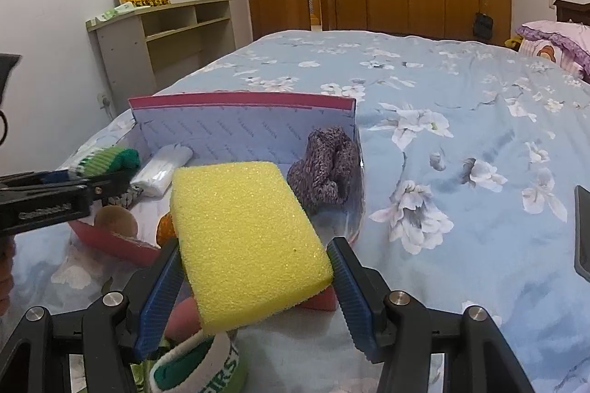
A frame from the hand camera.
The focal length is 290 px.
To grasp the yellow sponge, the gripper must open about two inches.
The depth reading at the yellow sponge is four inches.
